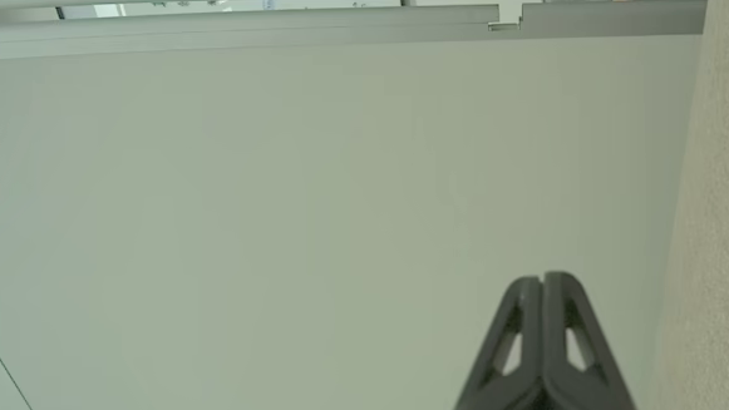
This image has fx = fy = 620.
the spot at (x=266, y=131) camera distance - 0.810 meters
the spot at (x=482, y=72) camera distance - 0.724 meters
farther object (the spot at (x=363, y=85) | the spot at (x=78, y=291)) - the spot at (x=78, y=291)
